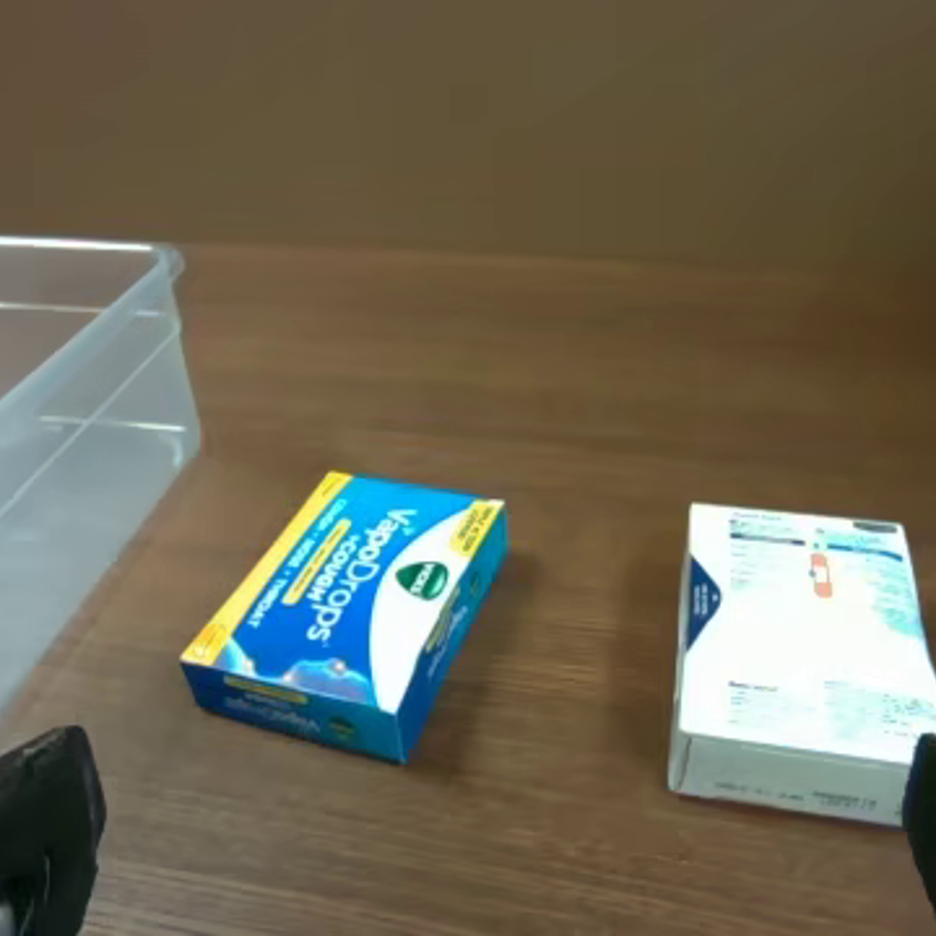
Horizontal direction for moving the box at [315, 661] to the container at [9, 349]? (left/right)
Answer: left
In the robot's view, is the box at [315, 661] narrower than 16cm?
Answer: yep
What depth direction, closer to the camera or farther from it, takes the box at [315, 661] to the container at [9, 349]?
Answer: farther
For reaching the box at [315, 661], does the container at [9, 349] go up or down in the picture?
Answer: down
